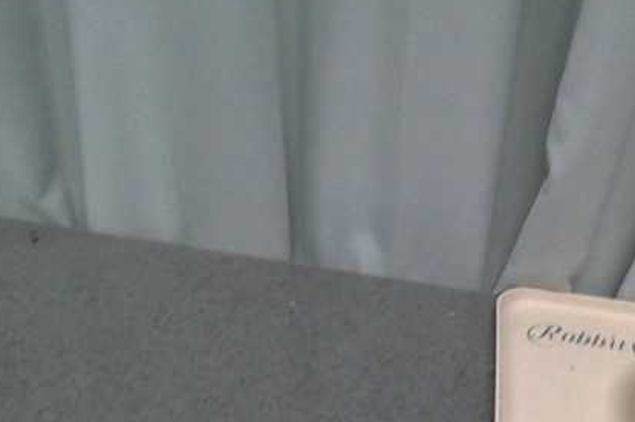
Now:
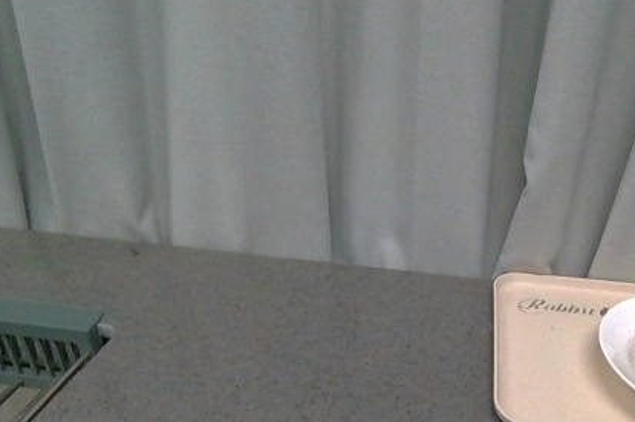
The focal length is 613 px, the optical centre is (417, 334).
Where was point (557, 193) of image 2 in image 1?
[588, 190]
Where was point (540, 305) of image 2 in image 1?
[556, 333]
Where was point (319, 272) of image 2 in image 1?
[271, 276]
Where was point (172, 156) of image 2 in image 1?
[79, 115]
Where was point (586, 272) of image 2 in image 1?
[616, 291]
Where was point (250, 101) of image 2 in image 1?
[180, 45]
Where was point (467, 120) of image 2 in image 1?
[473, 84]
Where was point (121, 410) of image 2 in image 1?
out of view
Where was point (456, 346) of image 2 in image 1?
[444, 391]
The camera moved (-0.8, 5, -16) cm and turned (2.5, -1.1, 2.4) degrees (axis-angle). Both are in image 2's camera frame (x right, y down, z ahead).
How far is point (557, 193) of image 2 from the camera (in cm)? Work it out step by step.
Match in image 1: (588, 190)
Lens distortion: small
Corrected for the turn = (588, 190) rotated by (-2.5, 1.1, -2.4) degrees = (593, 210)
Shift in x = 593 − 557 = 36 px
Pixels from centre = 593 − 417 = 176 px
Depth = (focal length × move right − pixels from centre × move ahead) ÷ shift = (613 × (-0.8) − 176 × (-16)) ÷ 36 = (-490.4 − (-2816)) ÷ 36 = 2325.6 ÷ 36 = 64.6 cm
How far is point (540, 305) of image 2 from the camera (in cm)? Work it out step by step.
Match in image 1: (556, 333)
Lens distortion: small
Corrected for the turn = (556, 333) rotated by (-2.5, 1.1, -2.4) degrees = (569, 354)
Shift in y = 354 − 305 = 49 px
Pixels from centre = 354 − 334 = 20 px
Depth = (focal length × move down − pixels from centre × move ahead) ÷ shift = (613 × 5 − 20 × (-16)) ÷ 49 = (3065 − (-320)) ÷ 49 = 3385 ÷ 49 = 69.1 cm
